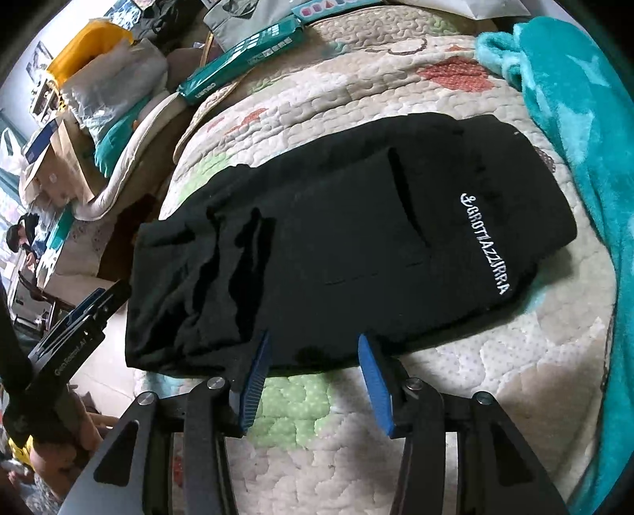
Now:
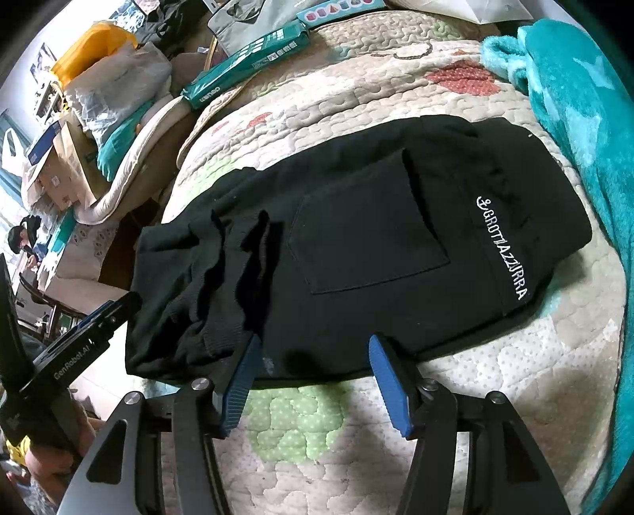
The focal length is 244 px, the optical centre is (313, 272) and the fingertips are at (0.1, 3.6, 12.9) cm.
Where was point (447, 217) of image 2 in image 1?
[431, 214]
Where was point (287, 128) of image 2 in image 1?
[281, 124]
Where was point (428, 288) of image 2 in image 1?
[410, 282]
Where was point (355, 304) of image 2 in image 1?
[342, 297]
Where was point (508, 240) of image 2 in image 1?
[491, 236]
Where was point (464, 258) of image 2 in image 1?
[447, 253]
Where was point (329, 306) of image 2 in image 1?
[317, 298]
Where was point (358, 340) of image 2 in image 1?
[347, 332]
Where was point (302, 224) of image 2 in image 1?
[293, 220]
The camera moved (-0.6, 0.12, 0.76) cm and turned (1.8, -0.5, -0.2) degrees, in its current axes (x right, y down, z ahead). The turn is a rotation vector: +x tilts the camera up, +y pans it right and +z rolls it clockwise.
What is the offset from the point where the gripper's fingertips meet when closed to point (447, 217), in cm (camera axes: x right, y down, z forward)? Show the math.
Match in image 1: (431, 214)
Lens distortion: too large to triangulate
Depth ≈ 12.4 cm
Right of the camera ≈ 7.8 cm
Down from the camera ≈ -3.2 cm
From the fingertips = (right, down, depth) - fingertips = (7.8, -3.2, 12.4) - (0.1, 3.6, 12.9) = (7.7, -6.8, -0.5) cm
If I closed now, would that point be between the fingertips? no
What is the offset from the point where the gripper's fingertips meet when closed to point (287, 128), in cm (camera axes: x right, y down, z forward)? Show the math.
Match in image 1: (281, 124)
Lens distortion: too large to triangulate
Depth ≈ 26.9 cm
Right of the camera ≈ -3.2 cm
Down from the camera ≈ -18.3 cm
From the fingertips = (right, down, depth) - fingertips = (-3.2, -18.3, 26.9) - (0.1, 3.6, 12.9) = (-3.3, -21.9, 14.0) cm
If I closed now, would that point be between the fingertips? no
